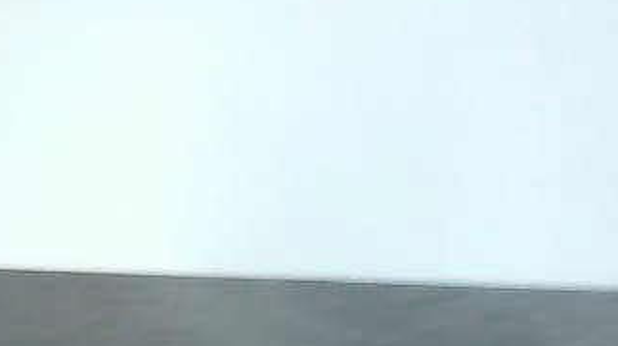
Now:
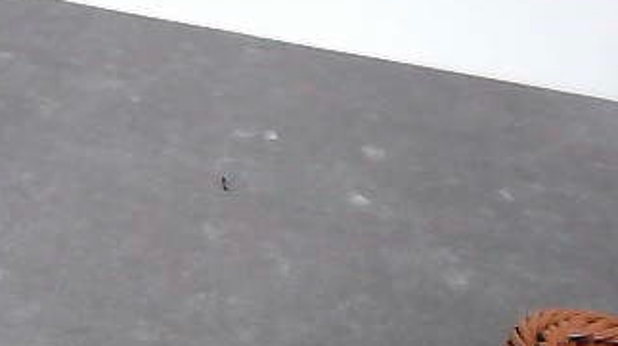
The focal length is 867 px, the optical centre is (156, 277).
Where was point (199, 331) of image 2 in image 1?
out of view
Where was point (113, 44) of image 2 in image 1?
out of view
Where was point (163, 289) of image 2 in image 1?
out of view
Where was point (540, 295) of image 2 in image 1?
out of view
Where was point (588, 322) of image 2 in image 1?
out of view
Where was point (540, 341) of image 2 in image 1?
out of view
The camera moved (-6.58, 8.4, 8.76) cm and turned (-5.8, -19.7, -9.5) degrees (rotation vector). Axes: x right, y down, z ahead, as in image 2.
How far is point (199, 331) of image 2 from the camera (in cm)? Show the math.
In image 1: out of view, so can't triangulate
Depth: about 36.9 cm
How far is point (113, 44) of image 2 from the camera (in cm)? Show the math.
In image 1: out of view, so can't triangulate
Depth: about 66.5 cm
